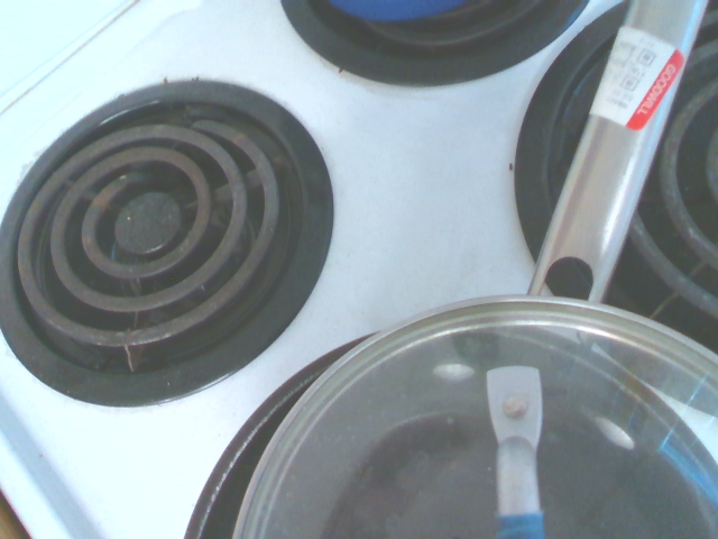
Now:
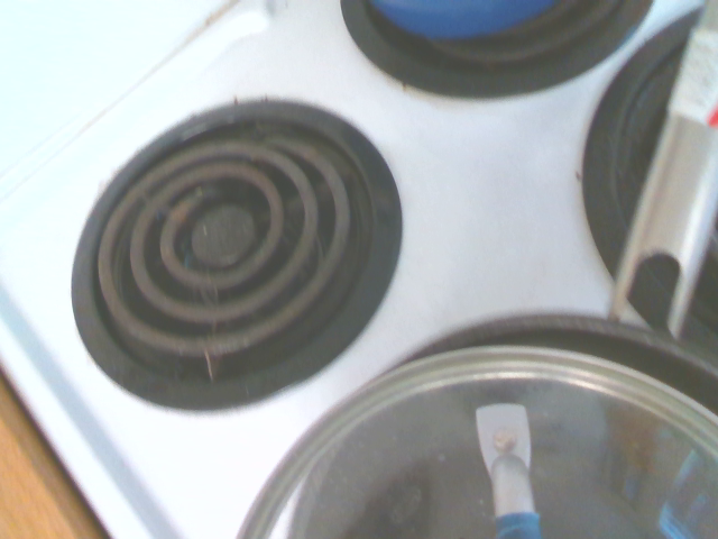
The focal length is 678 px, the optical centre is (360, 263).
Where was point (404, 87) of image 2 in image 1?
[339, 70]
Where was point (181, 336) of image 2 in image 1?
[101, 328]
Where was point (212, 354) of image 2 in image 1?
[132, 345]
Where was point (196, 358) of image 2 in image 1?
[116, 350]
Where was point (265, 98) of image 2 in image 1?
[196, 79]
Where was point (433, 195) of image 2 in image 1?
[366, 184]
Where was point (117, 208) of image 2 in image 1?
[38, 192]
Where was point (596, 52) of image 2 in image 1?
[533, 38]
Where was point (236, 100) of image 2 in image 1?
[165, 81]
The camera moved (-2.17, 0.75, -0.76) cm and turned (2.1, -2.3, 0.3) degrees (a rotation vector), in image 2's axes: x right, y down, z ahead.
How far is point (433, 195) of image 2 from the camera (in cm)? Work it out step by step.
In image 1: (366, 184)
Lens distortion: small
Without the rotation = (366, 184) rotated by (-2.1, 2.3, -0.3) degrees = (393, 209)
Parallax in x = 393 - 433 = -40 px
Pixels from centre = 393 - 360 = 33 px
Depth = (focal length * move right - pixels from centre * move ahead) / parallax = (678 * (-2.17) - 33 * (-0.76)) / (-40) = (-1471.26 - (-25.08)) / (-40) = -1446.18 / (-40) = 36.2 cm
